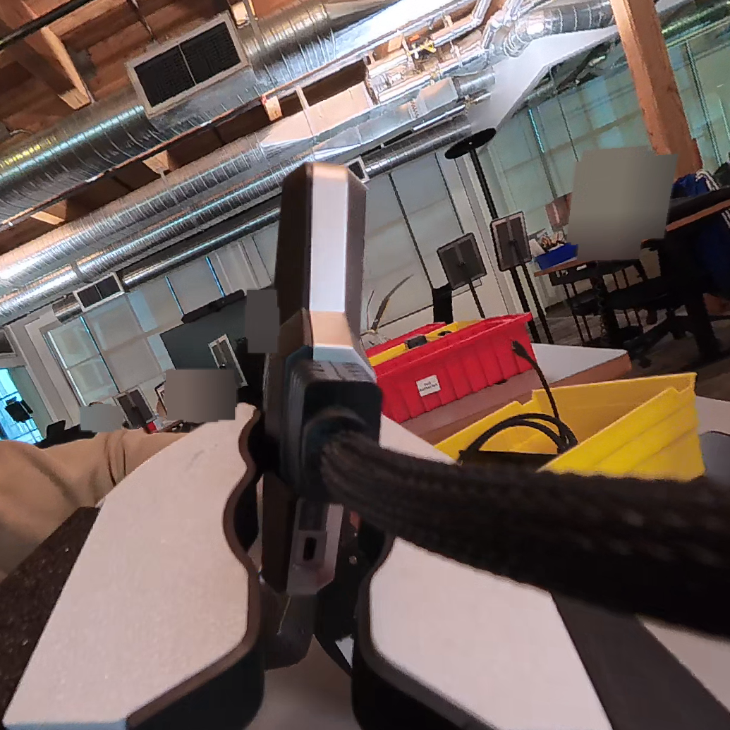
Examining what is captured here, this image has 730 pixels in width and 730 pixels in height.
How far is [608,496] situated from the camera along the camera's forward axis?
0.05 meters

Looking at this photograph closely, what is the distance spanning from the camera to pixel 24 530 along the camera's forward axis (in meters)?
0.43

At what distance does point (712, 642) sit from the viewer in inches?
14.16

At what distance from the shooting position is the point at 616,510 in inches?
1.77

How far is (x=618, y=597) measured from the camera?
1.72 inches

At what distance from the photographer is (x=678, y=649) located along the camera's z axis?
0.36m

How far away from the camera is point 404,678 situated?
64mm

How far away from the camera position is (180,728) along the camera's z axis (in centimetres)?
5.9
